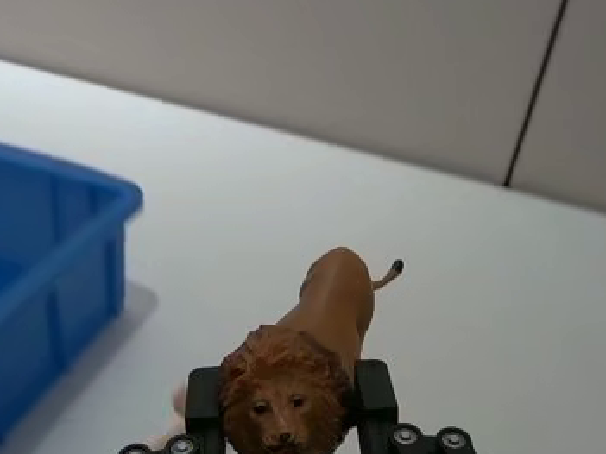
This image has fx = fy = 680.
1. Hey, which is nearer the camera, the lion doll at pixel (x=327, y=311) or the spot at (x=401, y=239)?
The lion doll at pixel (x=327, y=311) is the nearer one.
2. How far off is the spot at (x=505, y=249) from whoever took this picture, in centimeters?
Approximately 46.3cm.
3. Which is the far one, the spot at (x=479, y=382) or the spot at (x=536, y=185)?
That would be the spot at (x=536, y=185).
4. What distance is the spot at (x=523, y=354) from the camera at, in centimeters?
Its depth is about 37.9cm.
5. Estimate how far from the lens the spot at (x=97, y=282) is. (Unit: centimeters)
33.3cm.
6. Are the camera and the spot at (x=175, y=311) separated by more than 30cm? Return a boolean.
True
